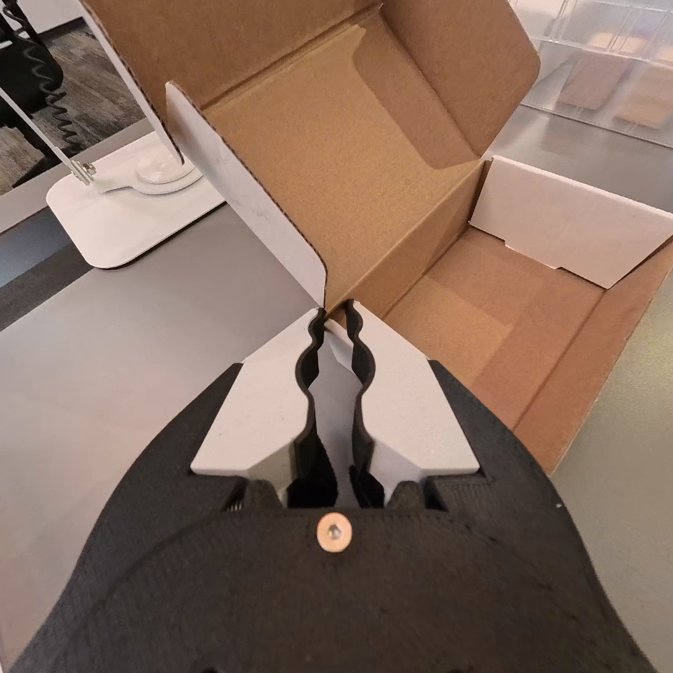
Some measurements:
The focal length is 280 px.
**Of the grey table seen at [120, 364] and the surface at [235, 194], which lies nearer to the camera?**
Looking at the grey table seen at [120, 364] and the surface at [235, 194], what sits nearer the lens is the surface at [235, 194].

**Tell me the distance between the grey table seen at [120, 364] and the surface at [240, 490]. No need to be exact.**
From the grey table seen at [120, 364] to the surface at [240, 490] it is 19 centimeters.

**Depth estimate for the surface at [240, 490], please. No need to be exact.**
The image puts the surface at [240, 490] at a depth of 6 centimeters.

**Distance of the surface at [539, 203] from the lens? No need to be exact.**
Measured from the camera, the surface at [539, 203] is 17 centimeters away.

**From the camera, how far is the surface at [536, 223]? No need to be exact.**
The z-distance from the camera to the surface at [536, 223] is 18 centimeters.

